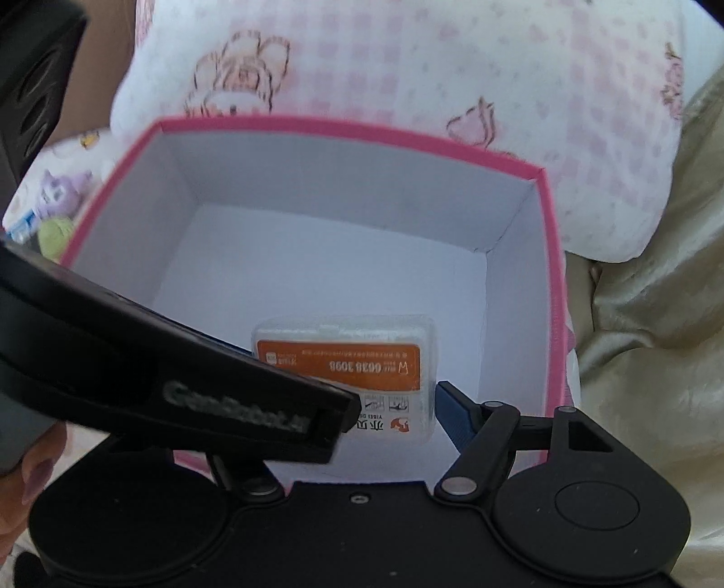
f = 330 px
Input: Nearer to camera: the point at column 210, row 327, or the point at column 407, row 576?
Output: The point at column 407, row 576.
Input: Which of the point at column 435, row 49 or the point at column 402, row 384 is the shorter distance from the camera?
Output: The point at column 402, row 384.
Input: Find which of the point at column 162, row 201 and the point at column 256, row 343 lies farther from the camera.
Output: The point at column 162, row 201.
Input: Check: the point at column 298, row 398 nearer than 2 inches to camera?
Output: No.
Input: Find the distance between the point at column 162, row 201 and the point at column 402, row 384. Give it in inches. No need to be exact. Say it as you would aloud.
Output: Nine inches.
